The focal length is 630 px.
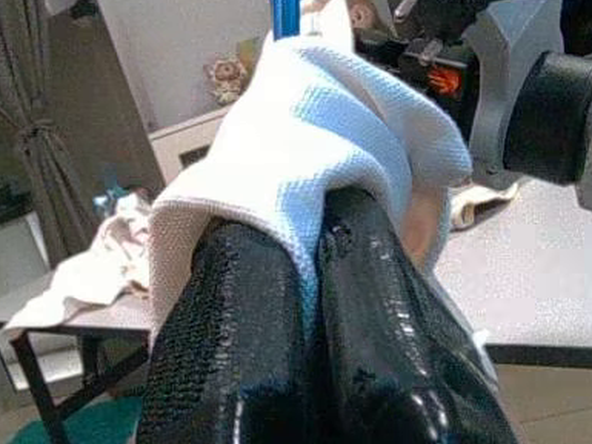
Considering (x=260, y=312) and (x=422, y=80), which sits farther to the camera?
(x=422, y=80)

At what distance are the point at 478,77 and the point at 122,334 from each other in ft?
2.028

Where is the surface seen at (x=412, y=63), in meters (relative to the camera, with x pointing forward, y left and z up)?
(0.230, -0.043, 0.059)

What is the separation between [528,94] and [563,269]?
1.163 feet

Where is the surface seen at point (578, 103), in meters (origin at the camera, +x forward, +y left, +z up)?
(0.215, -0.095, 0.040)

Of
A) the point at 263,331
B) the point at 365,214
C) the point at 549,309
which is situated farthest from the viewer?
the point at 549,309

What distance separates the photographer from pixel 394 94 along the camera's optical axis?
10.9 cm

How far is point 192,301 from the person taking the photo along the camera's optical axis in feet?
0.219

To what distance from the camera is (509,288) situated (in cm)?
53.4

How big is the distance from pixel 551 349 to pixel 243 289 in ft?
1.365

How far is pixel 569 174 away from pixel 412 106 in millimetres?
139

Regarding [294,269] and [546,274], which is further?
[546,274]

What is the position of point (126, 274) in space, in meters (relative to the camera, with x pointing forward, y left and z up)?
(0.854, 0.236, -0.073)

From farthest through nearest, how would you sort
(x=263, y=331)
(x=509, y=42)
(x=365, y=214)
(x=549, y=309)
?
(x=549, y=309) > (x=509, y=42) > (x=365, y=214) > (x=263, y=331)

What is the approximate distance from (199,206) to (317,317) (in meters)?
0.020

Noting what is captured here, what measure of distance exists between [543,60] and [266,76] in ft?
0.495

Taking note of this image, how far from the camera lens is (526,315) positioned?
482 millimetres

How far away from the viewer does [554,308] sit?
480 millimetres

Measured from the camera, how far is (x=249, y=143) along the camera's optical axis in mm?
85

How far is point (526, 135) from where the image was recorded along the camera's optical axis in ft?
0.735

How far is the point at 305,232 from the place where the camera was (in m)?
0.074

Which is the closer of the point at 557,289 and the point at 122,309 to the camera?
the point at 557,289

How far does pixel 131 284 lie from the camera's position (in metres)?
0.836
